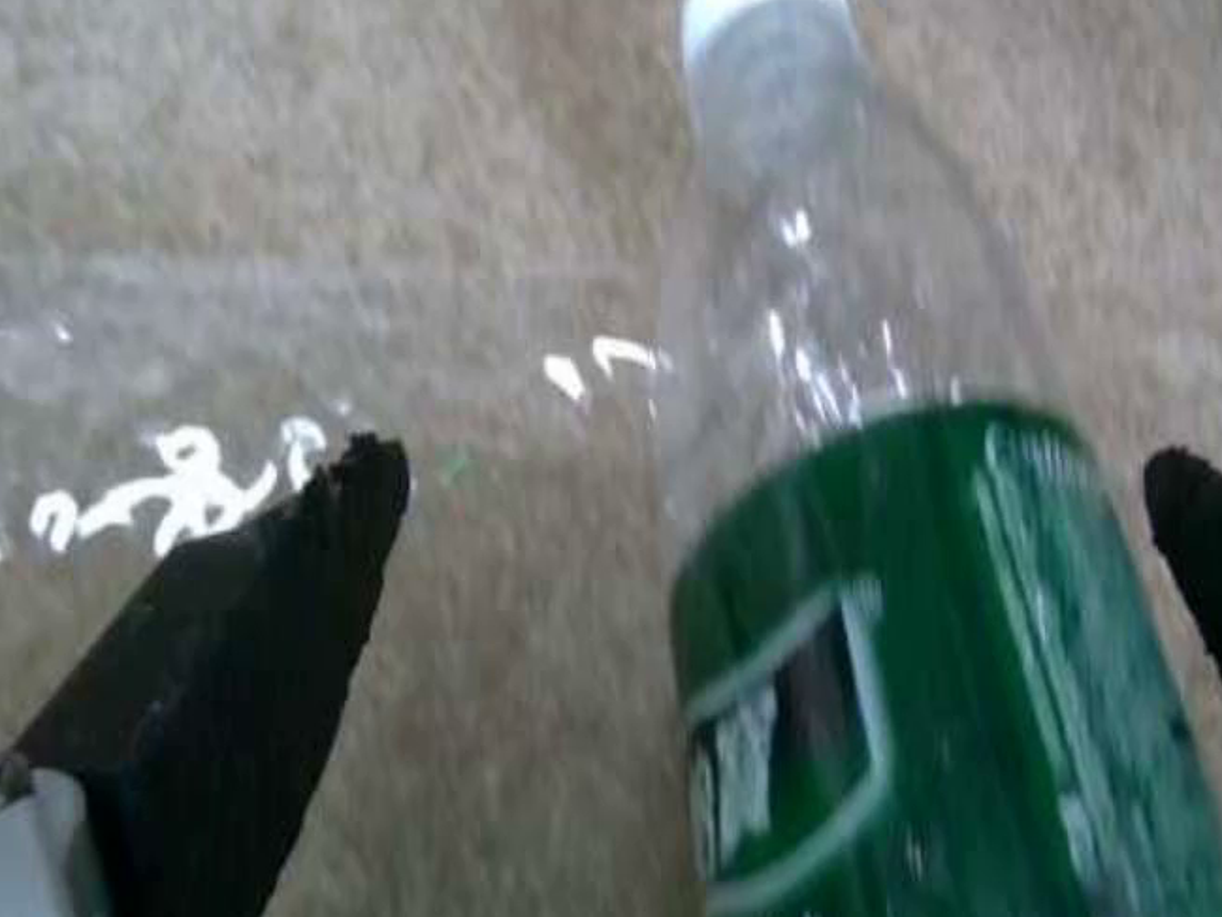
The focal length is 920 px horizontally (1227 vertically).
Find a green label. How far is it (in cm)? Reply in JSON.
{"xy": [966, 872], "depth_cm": 8.2}
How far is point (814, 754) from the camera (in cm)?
9.2
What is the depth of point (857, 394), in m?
0.107
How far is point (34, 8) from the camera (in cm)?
19.0
